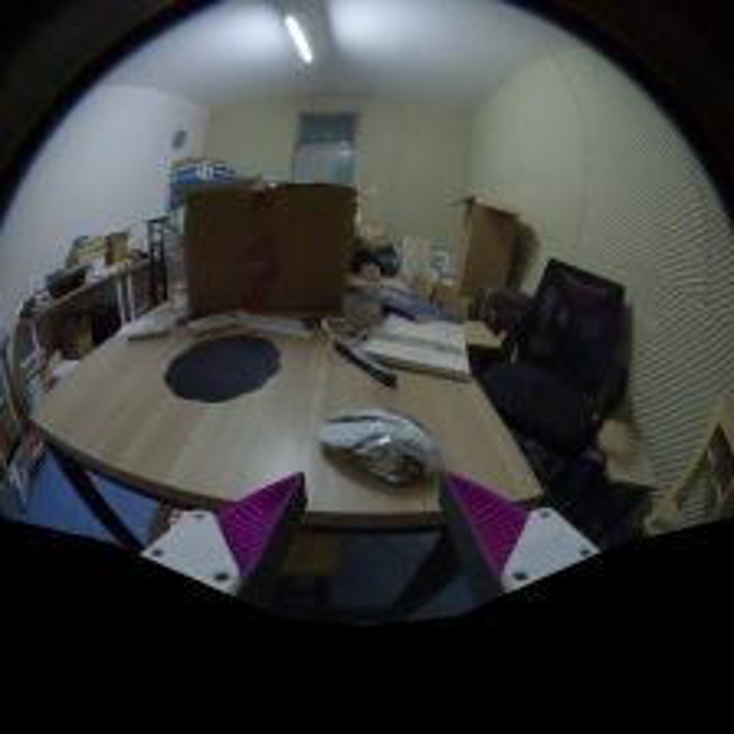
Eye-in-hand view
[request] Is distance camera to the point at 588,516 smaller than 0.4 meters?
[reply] no
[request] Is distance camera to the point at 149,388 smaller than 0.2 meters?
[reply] no
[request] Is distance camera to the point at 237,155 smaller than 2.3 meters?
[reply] no
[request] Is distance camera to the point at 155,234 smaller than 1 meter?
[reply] no
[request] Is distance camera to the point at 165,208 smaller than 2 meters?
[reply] no
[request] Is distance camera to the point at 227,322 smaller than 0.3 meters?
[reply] no
